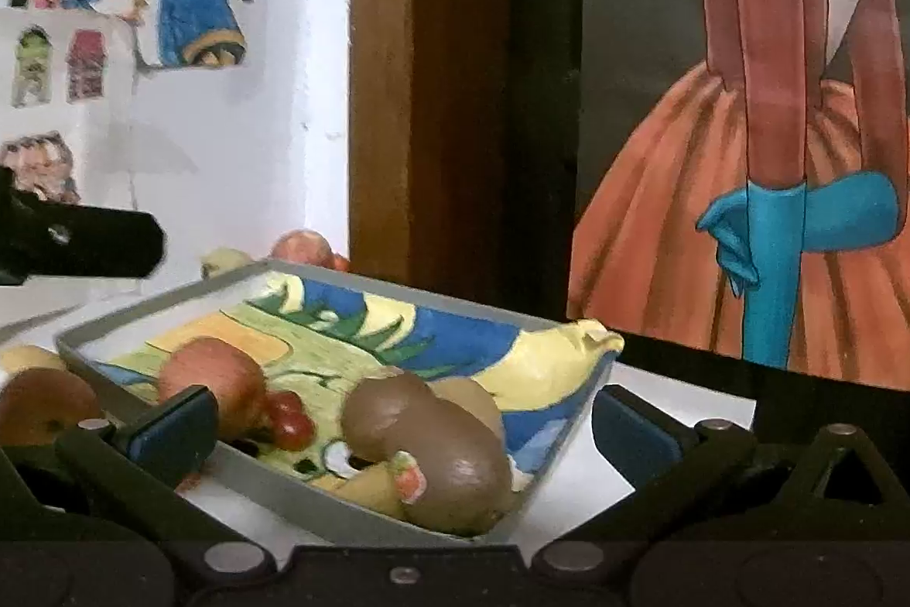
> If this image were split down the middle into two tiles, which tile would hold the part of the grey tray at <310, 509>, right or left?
left
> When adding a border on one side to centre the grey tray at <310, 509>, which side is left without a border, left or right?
right
